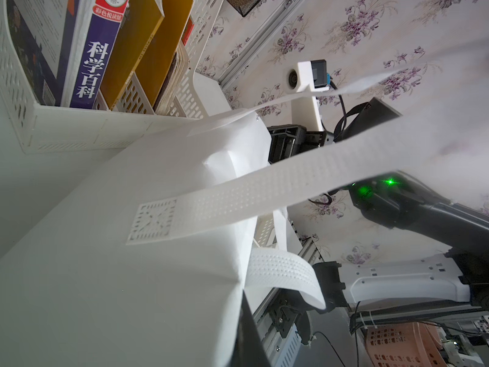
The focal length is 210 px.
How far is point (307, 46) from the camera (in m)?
0.76
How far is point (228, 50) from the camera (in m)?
0.82
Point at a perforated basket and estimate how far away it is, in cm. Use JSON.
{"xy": [402, 344], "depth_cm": 66.8}
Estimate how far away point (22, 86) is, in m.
0.24
